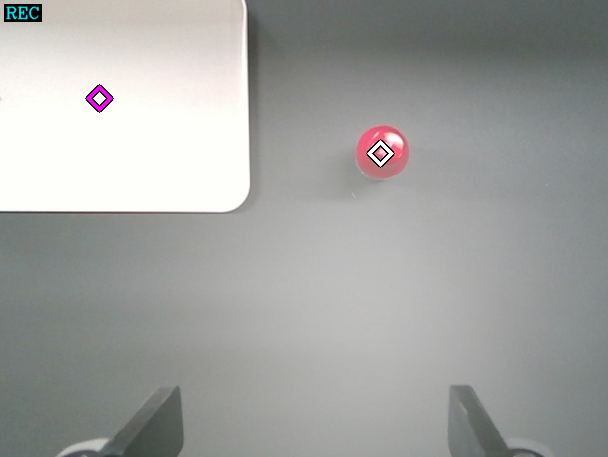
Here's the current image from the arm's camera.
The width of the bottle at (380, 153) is 5.2 centimeters.
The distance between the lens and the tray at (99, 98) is 52.9 centimeters.
